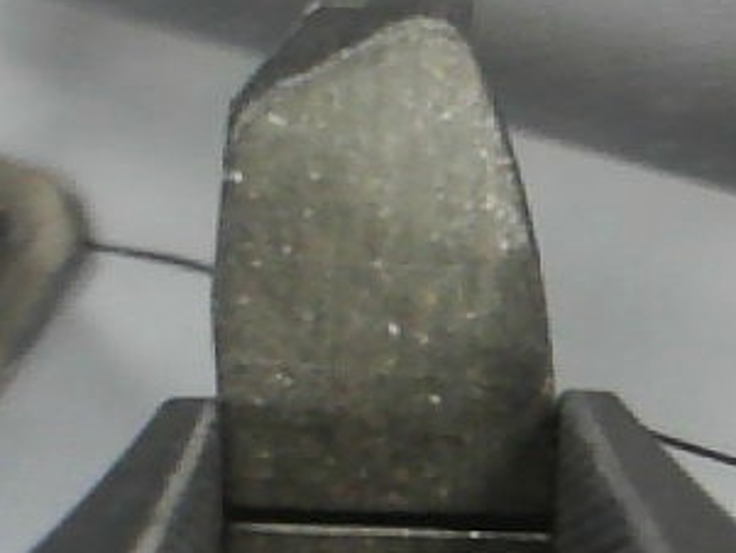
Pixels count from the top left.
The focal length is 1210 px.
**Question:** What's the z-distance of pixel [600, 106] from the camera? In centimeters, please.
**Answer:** 40 centimeters

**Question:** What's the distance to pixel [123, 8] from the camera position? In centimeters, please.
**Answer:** 45 centimeters

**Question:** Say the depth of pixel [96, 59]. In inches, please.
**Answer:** 54 inches

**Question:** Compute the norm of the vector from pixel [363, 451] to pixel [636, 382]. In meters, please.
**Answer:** 1.01 meters

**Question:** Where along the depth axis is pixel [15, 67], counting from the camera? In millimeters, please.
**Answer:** 1370 millimeters

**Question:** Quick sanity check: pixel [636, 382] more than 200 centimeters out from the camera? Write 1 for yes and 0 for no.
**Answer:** 0

